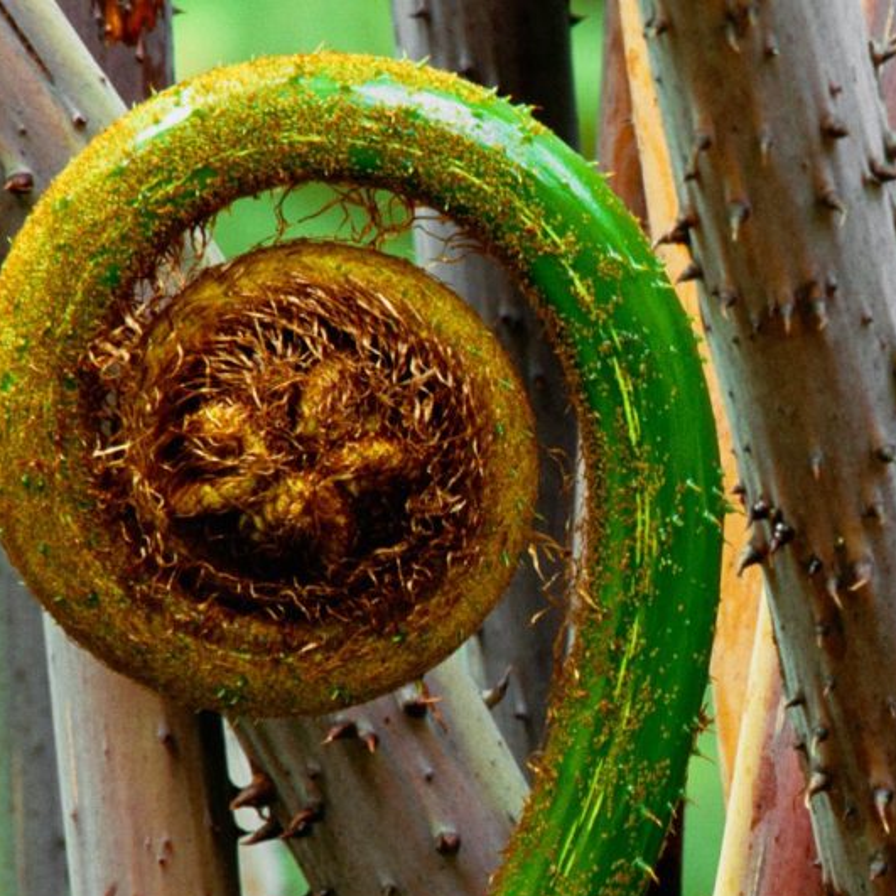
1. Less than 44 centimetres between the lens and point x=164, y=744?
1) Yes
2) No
2
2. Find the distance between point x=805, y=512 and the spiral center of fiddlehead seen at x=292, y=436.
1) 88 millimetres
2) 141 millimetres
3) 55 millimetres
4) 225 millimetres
1
